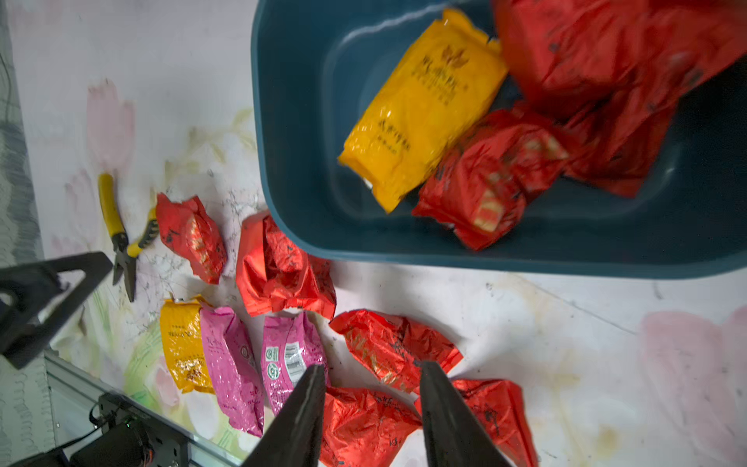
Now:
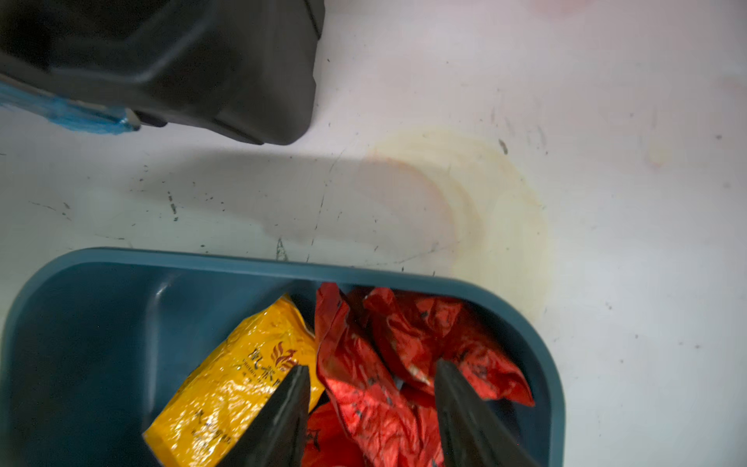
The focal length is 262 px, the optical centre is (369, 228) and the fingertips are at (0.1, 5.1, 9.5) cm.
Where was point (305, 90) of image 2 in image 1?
out of view
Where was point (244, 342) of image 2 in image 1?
[416, 53]
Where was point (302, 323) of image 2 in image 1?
[470, 24]
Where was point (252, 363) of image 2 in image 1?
[424, 67]
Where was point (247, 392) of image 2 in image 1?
[422, 96]
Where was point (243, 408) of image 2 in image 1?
[420, 113]
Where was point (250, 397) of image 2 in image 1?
[425, 99]
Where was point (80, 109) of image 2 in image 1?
out of view
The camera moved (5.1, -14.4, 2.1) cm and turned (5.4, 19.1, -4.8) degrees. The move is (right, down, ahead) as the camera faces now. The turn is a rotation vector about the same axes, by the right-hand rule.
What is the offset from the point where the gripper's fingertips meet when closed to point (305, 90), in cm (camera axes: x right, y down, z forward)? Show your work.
Same point in image 1: out of view, so can't triangulate
Depth by eye ≈ 14.5 cm
Right of the camera ≈ -3.5 cm
Down from the camera ≈ -7.2 cm
Offset = (right, down, depth) - fingertips = (-3.5, -7.2, 14.5) - (0.1, 5.1, 9.5) = (-3.6, -12.3, 5.0) cm
Between the fingers? no
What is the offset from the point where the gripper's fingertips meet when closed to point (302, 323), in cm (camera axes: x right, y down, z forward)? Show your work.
Same point in image 1: (470, 24)
Lens distortion: small, but non-square pixels can throw off triangulation
Depth by eye ≈ 15.5 cm
Right of the camera ≈ -4.0 cm
Down from the camera ≈ 5.2 cm
Offset = (right, down, depth) - fingertips = (-4.0, 5.2, 15.5) - (0.1, 5.1, 9.5) = (-4.1, 0.1, 6.0) cm
Between the fingers? no
